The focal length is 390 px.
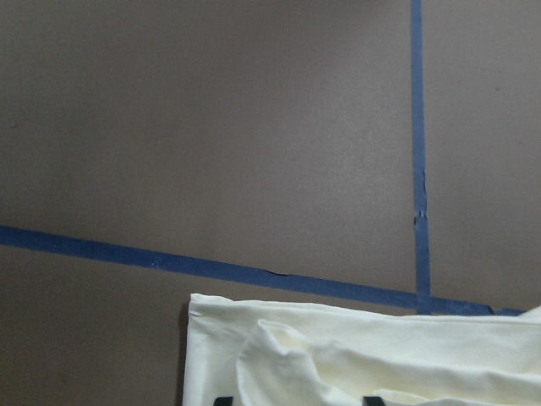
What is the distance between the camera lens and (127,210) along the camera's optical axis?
0.231m

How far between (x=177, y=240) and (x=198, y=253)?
0.048ft

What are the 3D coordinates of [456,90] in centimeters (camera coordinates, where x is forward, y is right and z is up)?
(31.7, 14.9, 9.2)

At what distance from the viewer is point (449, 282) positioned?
0.254m

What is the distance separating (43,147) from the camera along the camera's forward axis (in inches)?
9.22

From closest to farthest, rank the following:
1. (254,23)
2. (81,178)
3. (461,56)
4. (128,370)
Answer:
1. (128,370)
2. (81,178)
3. (254,23)
4. (461,56)

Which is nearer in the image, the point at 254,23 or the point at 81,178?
the point at 81,178

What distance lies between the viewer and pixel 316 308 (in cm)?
22.1

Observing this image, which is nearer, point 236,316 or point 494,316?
point 236,316

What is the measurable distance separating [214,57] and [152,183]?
106 mm

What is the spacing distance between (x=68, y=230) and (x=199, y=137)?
0.315 ft

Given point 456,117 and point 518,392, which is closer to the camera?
point 518,392

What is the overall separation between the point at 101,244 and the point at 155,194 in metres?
0.041

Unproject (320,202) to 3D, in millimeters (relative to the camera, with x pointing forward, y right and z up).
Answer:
(254, 32, 2)

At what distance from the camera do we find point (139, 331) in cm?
20.9

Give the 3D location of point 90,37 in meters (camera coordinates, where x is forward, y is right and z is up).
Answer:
(0.267, -0.123, 0.114)

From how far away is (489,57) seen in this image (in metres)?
0.339

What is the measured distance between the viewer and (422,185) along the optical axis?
27.7 centimetres

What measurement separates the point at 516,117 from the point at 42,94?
35.2cm

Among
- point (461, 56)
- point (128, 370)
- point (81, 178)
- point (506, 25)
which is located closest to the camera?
point (128, 370)

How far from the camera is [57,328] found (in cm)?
20.3

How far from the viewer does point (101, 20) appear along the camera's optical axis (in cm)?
27.3

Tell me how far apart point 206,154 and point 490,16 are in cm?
29.9
